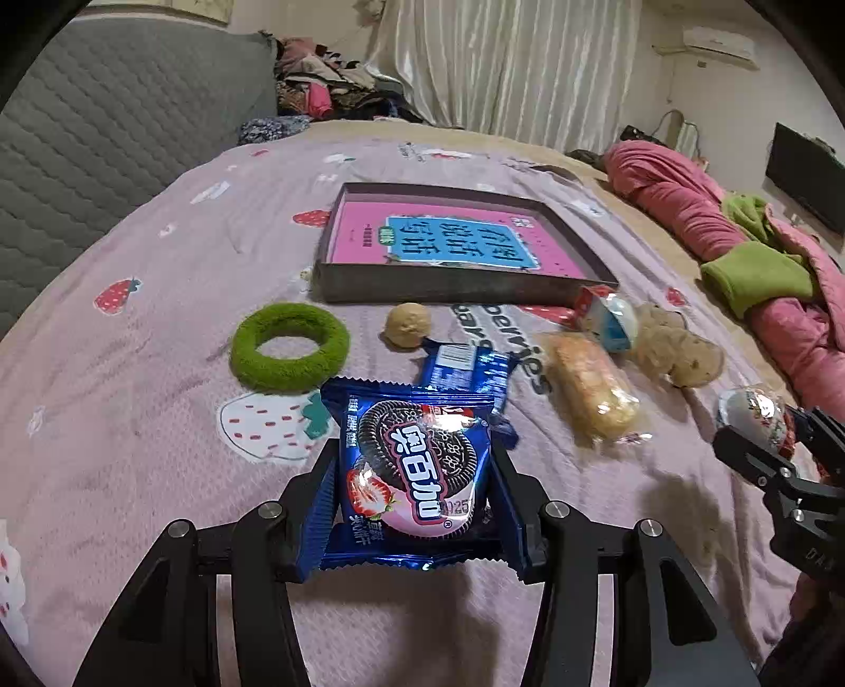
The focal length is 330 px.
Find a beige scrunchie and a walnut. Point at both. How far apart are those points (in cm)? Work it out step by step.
Beige scrunchie: pixel (676, 349), depth: about 19.9 cm
Walnut: pixel (407, 325), depth: about 23.4 cm
Offset in the image plane: about 21.4 cm
Depth offset = 23.4 - 19.9 = 3.5 cm
Straight-line distance = sqrt(offset in the image plane^2 + depth offset^2) = sqrt(21.4^2 + 3.5^2) = 21.7 cm
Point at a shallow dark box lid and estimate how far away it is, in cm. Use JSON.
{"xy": [454, 291], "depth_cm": 28.6}
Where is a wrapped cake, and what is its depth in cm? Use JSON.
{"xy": [592, 391], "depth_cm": 18.3}
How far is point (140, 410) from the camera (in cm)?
15.6
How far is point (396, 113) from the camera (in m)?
1.637
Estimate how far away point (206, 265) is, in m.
0.276
